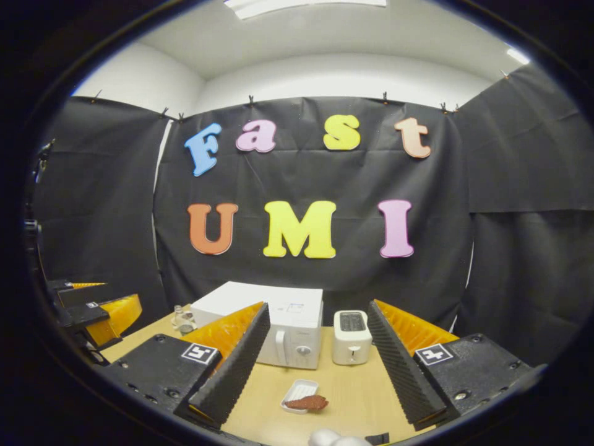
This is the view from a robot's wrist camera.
(1) how far away is the spot at pixel (372, 297) from the camera in this shot
In cm, please. Format: JSON
Solution: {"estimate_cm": 88.3}
(2) how far away is the spot at pixel (434, 165) from the camera in this shot
In cm, please. Format: JSON
Solution: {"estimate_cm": 84.9}
(3) how far away is the spot at pixel (227, 213) from the camera in this shot
In cm, please. Format: JSON
Solution: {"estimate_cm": 102.8}
(4) how far away is the spot at pixel (239, 93) from the camera in this shot
In cm, please. Format: JSON
Solution: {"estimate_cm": 110.4}
(5) how far away is the spot at pixel (423, 163) from the camera in this shot
In cm, please. Format: JSON
Solution: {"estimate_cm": 87.4}
(6) how far away is the spot at pixel (382, 243) from the camera in this shot
In cm, please. Format: JSON
Solution: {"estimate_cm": 89.8}
